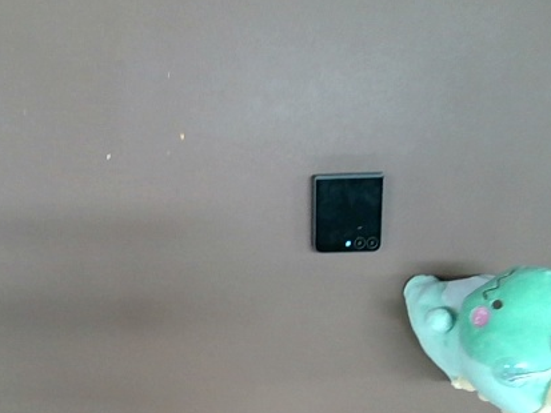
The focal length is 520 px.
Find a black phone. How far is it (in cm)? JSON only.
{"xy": [347, 200], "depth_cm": 54.1}
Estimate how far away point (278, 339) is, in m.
0.585
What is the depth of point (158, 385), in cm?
60.3
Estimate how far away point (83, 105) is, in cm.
53.6
